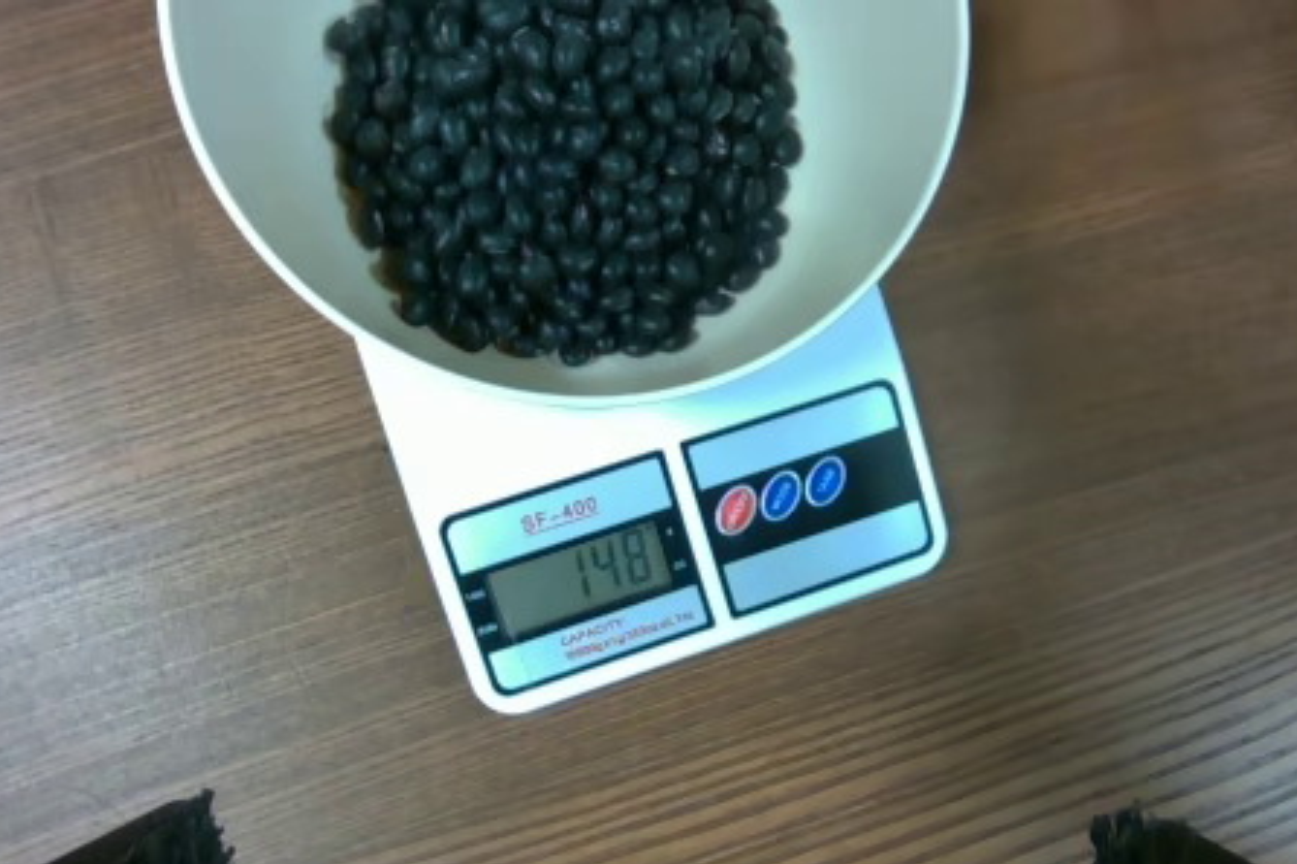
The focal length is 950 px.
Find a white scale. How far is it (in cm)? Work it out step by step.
Pixel: (641, 533)
Edge pixels: (423, 536), (906, 377)
Size in pixels = √((906 − 423)² + (536 − 377)²) = 508 px
Real size ≈ 15.1 cm
Depth = focal length × real size / size in pixels = 950 × 15.1 / 508 = 28.2 cm
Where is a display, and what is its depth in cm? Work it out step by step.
Pixel: (571, 583)
Edge pixels: (498, 607), (664, 553)
Size in pixels = √((664 − 498)² + (607 − 553)²) = 175 px
Real size ≈ 5.1 cm
Depth = focal length × real size / size in pixels = 950 × 5.1 / 175 = 27.7 cm
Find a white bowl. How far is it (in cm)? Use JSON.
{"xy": [879, 48], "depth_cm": 23.4}
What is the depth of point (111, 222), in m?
0.28
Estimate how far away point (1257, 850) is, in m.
0.33
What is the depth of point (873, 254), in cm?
20.8
